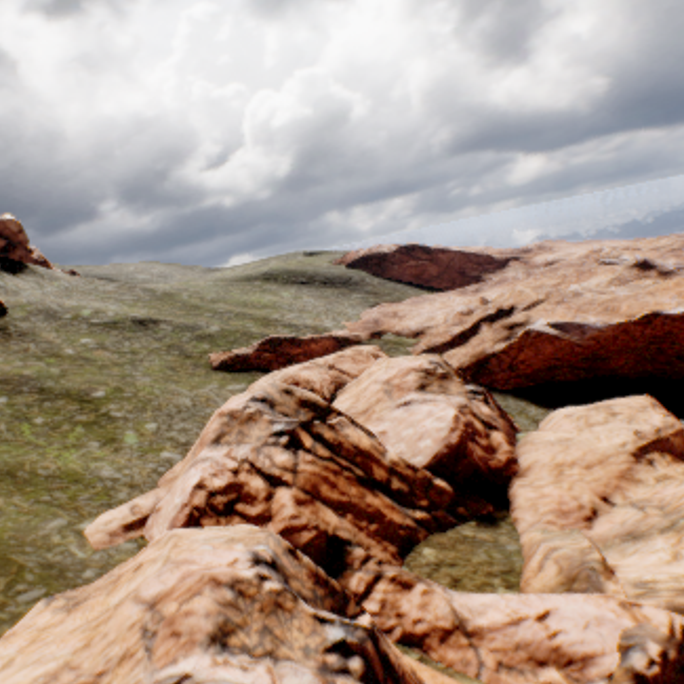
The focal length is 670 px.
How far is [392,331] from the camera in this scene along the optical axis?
3071 inches

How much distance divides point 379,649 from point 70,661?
9670mm

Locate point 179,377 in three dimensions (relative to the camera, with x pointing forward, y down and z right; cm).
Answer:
(5781, 323, -1450)

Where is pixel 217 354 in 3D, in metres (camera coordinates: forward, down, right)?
(63.88, 1.31, -12.27)

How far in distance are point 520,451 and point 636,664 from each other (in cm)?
1992

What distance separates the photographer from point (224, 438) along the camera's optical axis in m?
35.8

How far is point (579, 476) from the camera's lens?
41750 millimetres

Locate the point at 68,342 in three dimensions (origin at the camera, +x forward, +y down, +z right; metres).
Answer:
(61.85, 0.09, -26.62)

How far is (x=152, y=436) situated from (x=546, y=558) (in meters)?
25.3

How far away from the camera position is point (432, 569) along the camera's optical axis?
33.6 meters

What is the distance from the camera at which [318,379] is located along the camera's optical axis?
176 ft

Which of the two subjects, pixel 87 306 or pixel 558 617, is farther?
pixel 87 306

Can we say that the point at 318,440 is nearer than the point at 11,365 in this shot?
Yes

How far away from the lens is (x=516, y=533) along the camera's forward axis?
38.3 m

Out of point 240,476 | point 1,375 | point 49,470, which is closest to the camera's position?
point 240,476

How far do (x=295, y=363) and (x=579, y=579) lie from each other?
38.1 m

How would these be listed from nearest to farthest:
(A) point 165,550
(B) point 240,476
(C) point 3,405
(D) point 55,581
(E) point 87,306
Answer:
(A) point 165,550
(D) point 55,581
(B) point 240,476
(C) point 3,405
(E) point 87,306

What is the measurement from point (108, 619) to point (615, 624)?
19087mm

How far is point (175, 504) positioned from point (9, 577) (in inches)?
307

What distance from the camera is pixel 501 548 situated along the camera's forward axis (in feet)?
119

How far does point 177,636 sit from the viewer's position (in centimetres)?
1920

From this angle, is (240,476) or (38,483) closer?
(240,476)

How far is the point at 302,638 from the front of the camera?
777 inches
